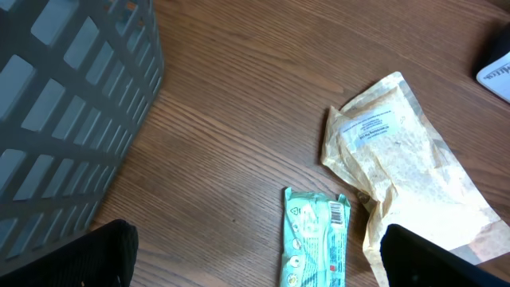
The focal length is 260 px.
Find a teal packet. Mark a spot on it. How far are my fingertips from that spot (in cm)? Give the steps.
Where the fingertips would meet: pixel (253, 236), depth ≈ 9.5 cm
Teal packet: pixel (315, 222), depth ≈ 29.4 cm
Ahead = object depth − fingertip depth = 29.4 − 9.5 = 19.9 cm
Right of the fingertips ≈ 6.9 cm
Down from the fingertips ≈ 5.6 cm
Straight-line distance = √(ahead² + right² + down²) = √(19.9² + 6.9² + 5.6²) = 21.8 cm
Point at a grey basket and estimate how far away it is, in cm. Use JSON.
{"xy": [82, 57], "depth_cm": 13.8}
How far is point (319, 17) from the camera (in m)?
0.37
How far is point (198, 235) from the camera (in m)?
0.30
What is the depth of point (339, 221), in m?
0.29
